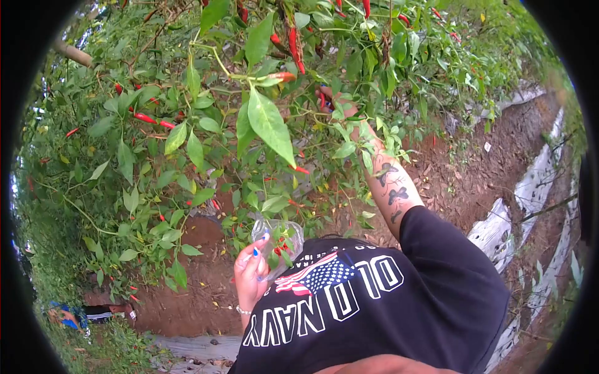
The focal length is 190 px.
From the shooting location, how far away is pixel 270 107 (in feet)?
0.351

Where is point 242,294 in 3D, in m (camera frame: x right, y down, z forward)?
(-0.112, 0.184, 0.313)

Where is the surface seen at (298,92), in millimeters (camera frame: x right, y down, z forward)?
(-7, -187, 306)

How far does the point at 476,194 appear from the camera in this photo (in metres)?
1.288

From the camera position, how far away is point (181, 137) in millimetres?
167

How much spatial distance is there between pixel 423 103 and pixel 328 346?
0.419 metres

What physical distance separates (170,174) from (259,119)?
0.276 meters

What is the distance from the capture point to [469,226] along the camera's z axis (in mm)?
1158

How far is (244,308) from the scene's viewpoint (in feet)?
1.029

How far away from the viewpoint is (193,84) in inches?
5.44

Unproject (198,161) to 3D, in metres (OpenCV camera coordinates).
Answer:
(-0.110, -0.037, 0.179)

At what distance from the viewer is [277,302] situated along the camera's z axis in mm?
240

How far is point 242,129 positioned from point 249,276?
28.1 cm

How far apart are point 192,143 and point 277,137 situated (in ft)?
0.364

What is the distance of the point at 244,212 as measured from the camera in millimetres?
598

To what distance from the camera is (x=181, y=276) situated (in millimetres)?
286
